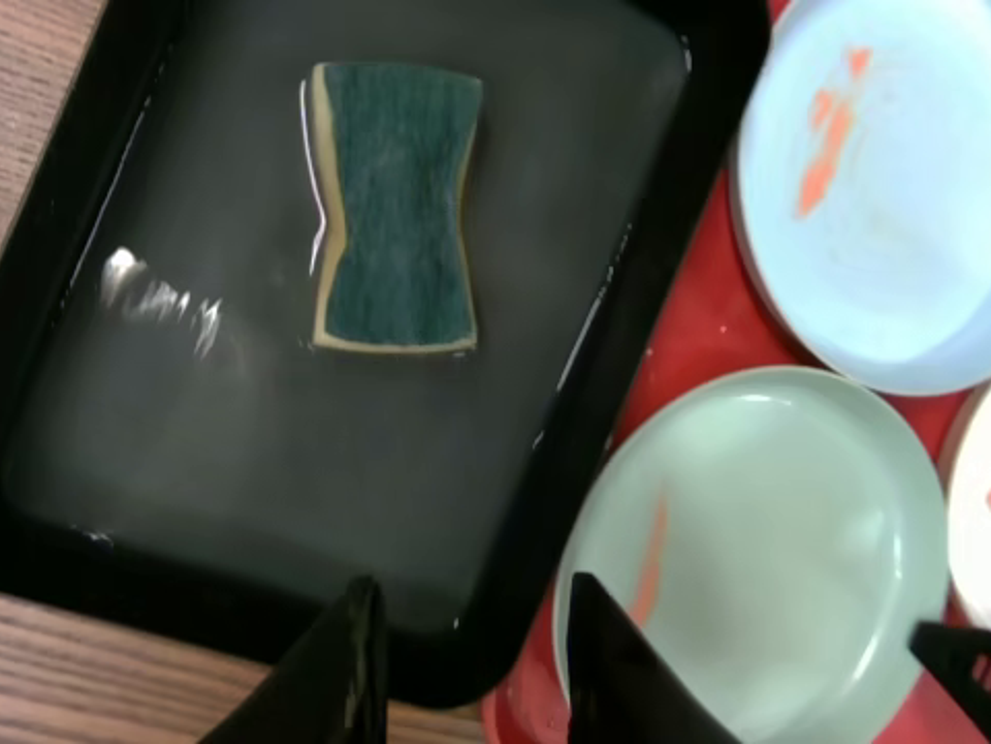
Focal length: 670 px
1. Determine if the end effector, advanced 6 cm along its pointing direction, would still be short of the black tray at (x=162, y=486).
yep
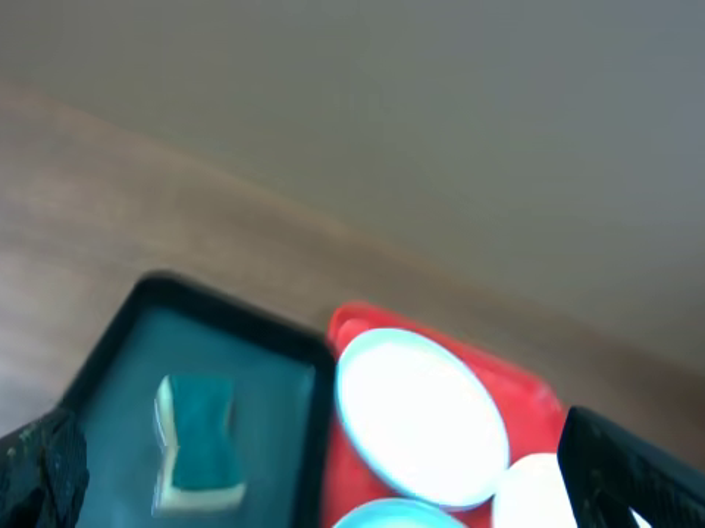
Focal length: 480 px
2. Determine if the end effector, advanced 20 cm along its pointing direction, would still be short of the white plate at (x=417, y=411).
yep
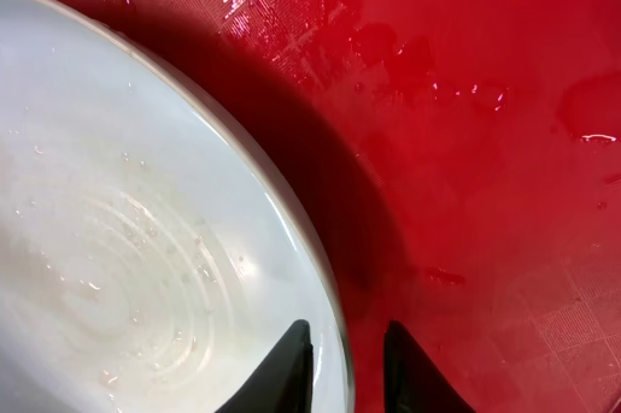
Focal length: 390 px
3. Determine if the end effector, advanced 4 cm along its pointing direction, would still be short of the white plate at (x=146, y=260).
nope
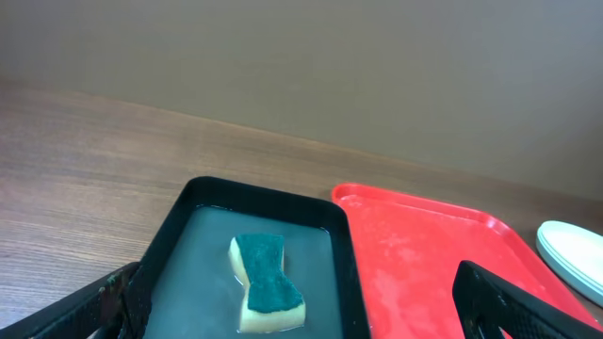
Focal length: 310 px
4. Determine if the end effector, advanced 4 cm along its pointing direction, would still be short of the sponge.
yep
